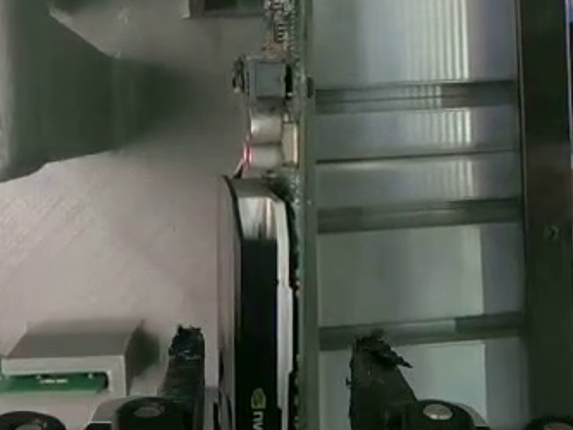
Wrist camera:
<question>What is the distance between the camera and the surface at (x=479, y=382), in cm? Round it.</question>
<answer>Around 24 cm</answer>
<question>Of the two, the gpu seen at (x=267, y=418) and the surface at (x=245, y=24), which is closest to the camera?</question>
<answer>The gpu seen at (x=267, y=418)</answer>
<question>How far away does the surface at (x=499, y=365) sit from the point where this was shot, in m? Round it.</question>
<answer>Around 0.24 m</answer>
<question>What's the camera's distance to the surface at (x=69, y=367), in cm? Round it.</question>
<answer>Around 20 cm</answer>
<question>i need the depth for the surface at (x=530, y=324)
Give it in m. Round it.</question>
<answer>Around 0.23 m</answer>
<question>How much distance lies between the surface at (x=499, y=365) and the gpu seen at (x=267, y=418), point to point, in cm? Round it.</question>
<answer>Around 12 cm</answer>
